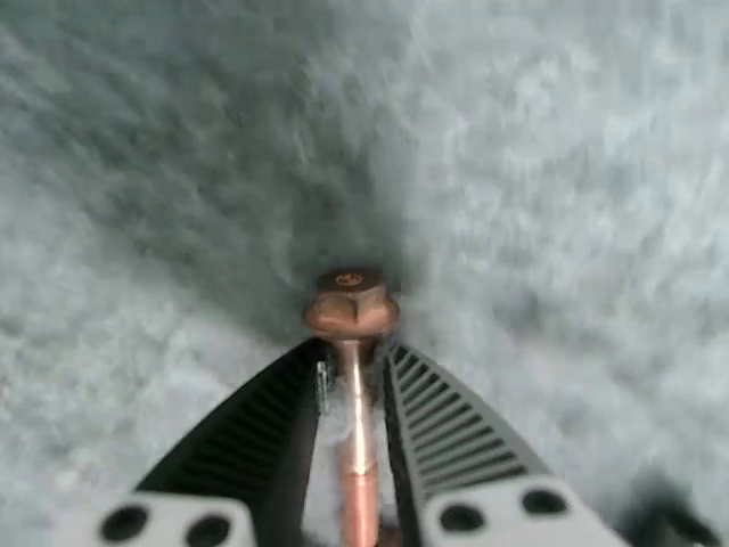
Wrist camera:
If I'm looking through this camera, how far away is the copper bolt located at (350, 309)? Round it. It's roughly 4 in from the lens.
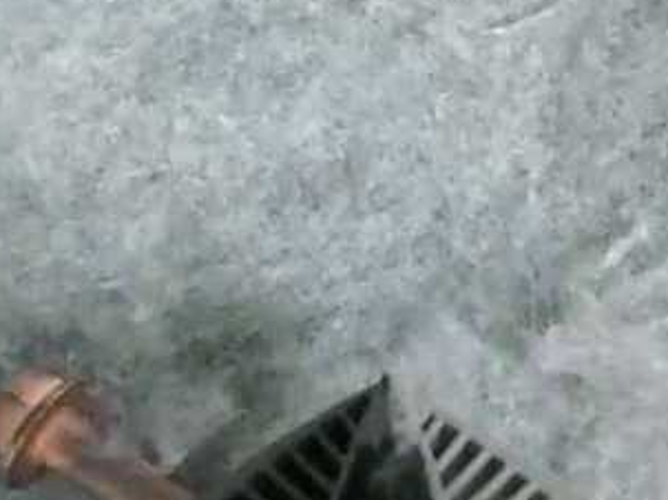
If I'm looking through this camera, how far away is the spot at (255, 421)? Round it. It's roughly 6 in from the lens.
